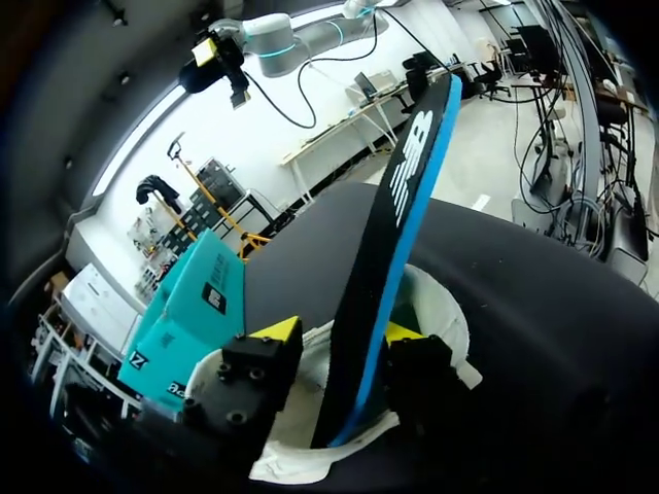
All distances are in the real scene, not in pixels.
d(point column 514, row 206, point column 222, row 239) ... 3.25 m
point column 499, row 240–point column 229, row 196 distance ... 2.67 m
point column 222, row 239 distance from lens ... 2.88 m
